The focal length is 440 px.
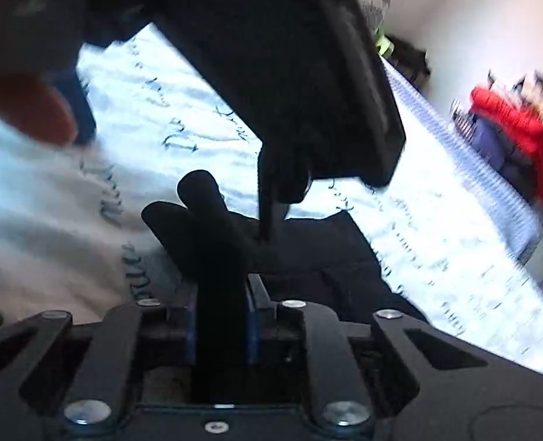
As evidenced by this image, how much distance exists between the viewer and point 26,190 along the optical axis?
18.7cm

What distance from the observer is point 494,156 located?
1866 millimetres

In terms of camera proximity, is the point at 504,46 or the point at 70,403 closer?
the point at 70,403

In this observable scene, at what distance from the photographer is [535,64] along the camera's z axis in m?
2.341

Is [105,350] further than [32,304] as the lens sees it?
No

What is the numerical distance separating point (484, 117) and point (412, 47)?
1121 millimetres

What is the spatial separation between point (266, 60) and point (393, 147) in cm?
5.4

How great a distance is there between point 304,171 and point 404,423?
123mm

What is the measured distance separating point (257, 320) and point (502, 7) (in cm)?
325.5

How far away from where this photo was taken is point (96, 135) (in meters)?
0.252

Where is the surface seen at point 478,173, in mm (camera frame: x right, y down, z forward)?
(652, -134, 1259)

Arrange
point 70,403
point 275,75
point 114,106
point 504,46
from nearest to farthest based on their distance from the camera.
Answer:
point 70,403, point 275,75, point 114,106, point 504,46

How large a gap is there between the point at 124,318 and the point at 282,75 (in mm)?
86

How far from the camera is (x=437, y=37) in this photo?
285.1 centimetres

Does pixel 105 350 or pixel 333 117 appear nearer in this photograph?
pixel 105 350

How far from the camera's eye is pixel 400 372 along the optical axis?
2.90 inches

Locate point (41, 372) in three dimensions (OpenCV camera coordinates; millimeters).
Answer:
(-39, 27, 65)

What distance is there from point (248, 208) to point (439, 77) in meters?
2.975

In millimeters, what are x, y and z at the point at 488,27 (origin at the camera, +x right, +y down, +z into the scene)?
(1557, -1289, 2566)

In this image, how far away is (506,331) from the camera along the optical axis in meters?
0.487

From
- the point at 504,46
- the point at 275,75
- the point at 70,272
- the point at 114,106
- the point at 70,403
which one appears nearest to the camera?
the point at 70,403

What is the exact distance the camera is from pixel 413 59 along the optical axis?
9.228 ft

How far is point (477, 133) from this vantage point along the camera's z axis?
194.2 cm
